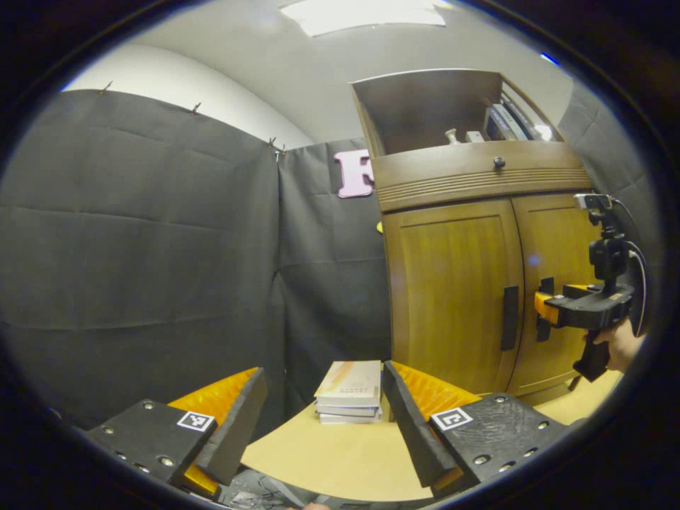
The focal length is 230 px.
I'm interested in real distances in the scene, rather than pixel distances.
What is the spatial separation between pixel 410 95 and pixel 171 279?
1.249 m

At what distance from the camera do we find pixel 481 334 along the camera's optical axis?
15.03 inches

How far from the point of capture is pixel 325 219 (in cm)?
119.1

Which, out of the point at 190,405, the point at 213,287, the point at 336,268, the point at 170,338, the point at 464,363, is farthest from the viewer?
the point at 336,268

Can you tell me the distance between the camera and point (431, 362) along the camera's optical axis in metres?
0.421

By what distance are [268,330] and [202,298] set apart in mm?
378

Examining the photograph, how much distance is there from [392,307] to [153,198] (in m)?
0.942

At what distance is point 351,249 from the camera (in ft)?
3.717

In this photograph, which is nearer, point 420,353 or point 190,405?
point 190,405

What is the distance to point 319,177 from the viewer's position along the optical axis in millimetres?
1257

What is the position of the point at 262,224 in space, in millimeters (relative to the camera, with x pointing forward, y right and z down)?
(1152, -413, -185)

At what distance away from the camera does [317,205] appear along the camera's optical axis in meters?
1.216

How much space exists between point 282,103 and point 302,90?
350 millimetres

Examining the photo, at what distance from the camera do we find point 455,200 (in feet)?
1.429

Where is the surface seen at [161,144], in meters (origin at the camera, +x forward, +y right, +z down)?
(0.671, -0.796, -0.587)

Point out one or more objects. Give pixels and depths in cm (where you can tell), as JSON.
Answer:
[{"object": "pale wooden tabletop", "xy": [330, 460]}, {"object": "cabinet", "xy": [457, 283], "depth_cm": 41.6}]

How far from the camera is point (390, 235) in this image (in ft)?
1.570

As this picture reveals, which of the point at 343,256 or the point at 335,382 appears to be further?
the point at 343,256
